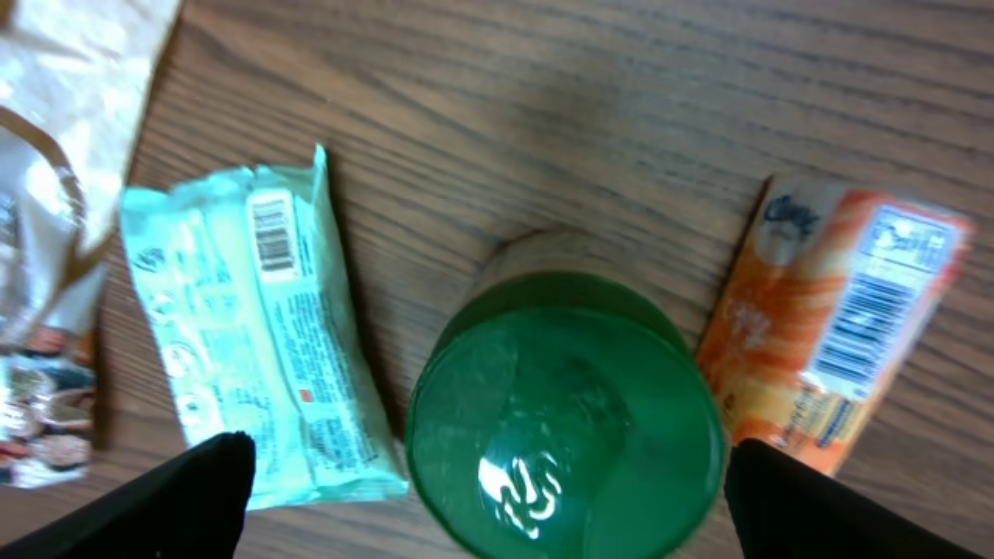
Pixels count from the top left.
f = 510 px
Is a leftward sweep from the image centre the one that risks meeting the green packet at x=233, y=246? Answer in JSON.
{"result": "yes"}
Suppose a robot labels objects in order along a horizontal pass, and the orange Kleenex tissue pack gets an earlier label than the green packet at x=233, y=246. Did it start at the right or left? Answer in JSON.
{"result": "right"}
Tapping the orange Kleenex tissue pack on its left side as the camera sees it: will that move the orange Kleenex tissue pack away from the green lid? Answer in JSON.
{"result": "yes"}
